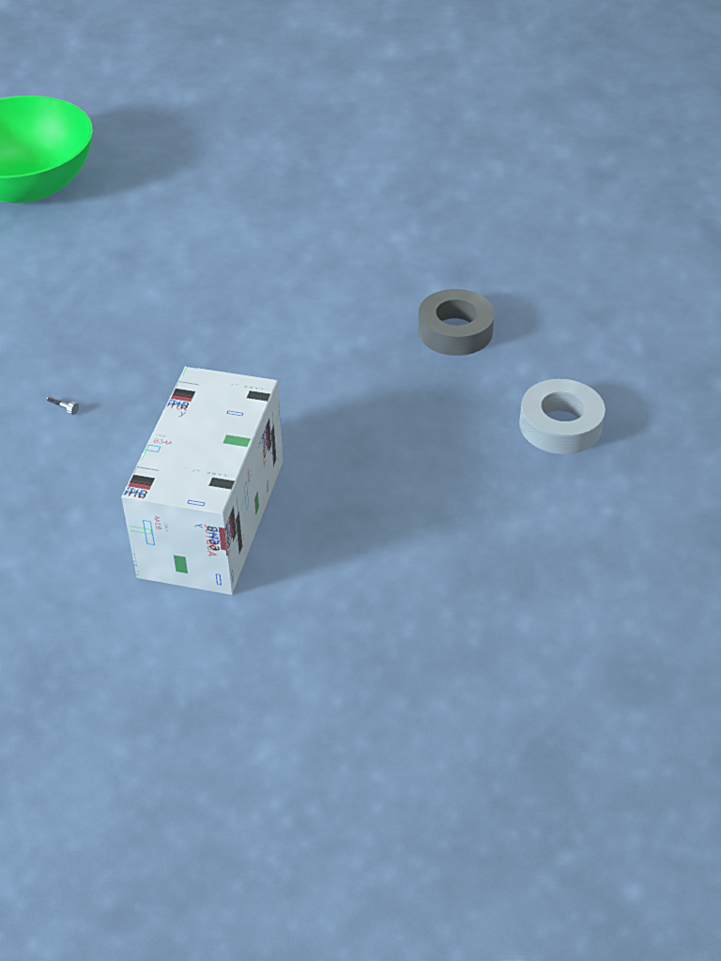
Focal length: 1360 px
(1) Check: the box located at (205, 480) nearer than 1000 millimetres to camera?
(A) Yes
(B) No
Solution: A
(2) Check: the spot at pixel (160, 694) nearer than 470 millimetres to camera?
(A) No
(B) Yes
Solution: A
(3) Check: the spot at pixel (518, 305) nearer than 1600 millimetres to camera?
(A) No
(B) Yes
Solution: B
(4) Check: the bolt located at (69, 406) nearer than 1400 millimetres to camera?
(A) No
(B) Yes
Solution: B
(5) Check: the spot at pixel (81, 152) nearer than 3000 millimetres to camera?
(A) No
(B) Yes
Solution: B
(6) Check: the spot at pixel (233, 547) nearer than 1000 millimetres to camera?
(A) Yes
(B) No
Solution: A
